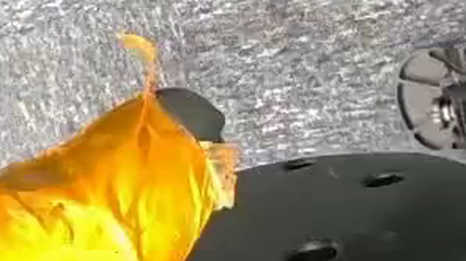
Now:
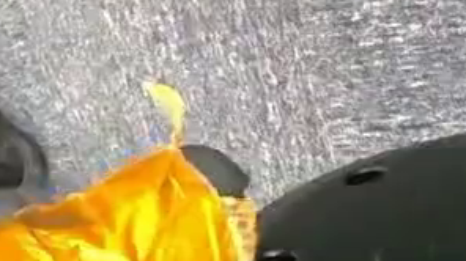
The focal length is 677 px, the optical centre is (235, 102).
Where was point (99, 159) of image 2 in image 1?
hidden
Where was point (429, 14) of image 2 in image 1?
[324, 100]
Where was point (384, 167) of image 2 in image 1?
moved
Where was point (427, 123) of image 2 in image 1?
hidden
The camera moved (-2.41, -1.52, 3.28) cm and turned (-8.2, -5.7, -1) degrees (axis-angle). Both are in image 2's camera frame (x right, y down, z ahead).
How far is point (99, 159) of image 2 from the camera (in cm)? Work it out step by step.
In image 1: hidden, so can't triangulate
Depth by eye ~ 98.6 cm
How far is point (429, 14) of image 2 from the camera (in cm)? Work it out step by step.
In image 1: (324, 100)
Lens distortion: small
Corrected for the turn = (324, 100) rotated by (8.2, 5.7, 1) degrees = (396, 4)
Disparity in x = 396 - 429 = -33 px
Pixels from centre = 396 - 235 = 161 px
Depth = (focal length * move right - pixels from centre * move ahead) / disparity = (677 * (-2.41) - 161 * 3.28) / (-33) = (-1631.57 - 528.08) / (-33) = -2159.65 / (-33) = 65.4 cm
